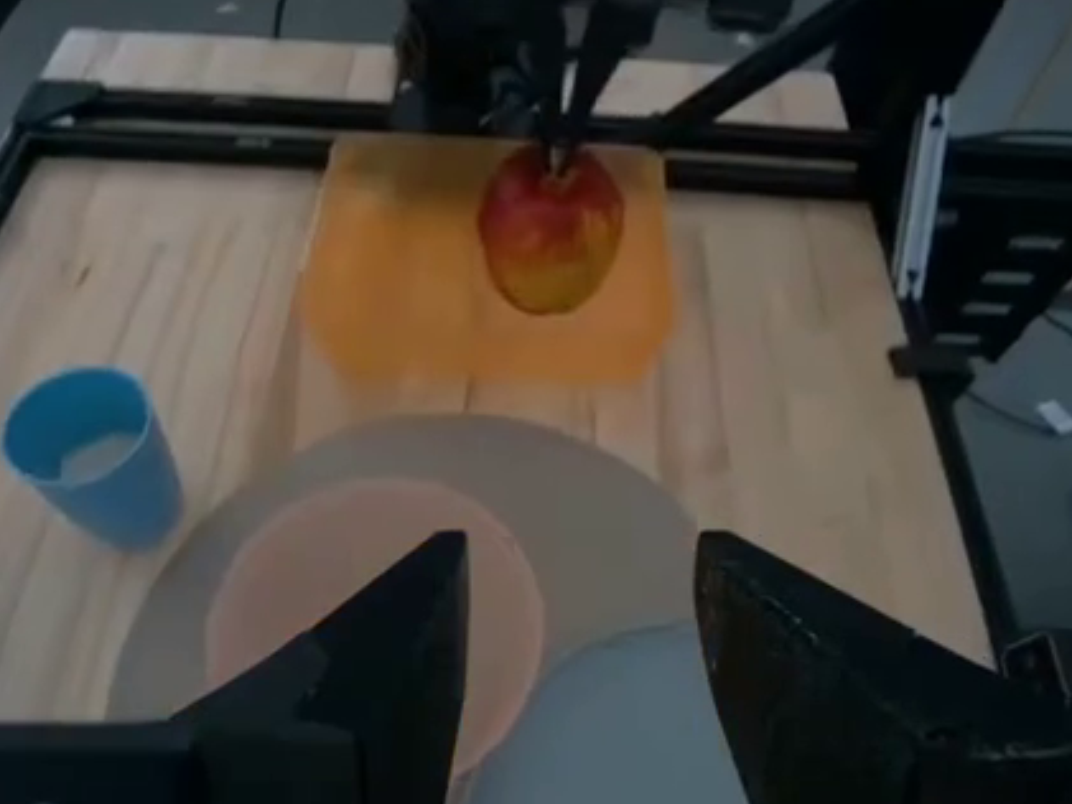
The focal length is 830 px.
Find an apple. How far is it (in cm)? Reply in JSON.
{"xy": [551, 212], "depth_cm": 44.9}
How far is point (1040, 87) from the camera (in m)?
2.237
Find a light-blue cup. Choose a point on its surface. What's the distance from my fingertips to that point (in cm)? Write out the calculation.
Where the fingertips would meet: at (596, 577), depth ≈ 11.0 cm
Light-blue cup: at (87, 449), depth ≈ 49.0 cm
Forward = object depth − fingertip depth = 49.0 − 11.0 = 38.0 cm
Right of the fingertips ≈ -26.8 cm
Down from the fingertips ≈ -0.9 cm
Distance = √(forward² + right² + down²) = √(38.0² + (-26.8)² + (-0.9)²) = 46.5 cm
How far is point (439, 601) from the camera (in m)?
0.083
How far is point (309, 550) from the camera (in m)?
0.474
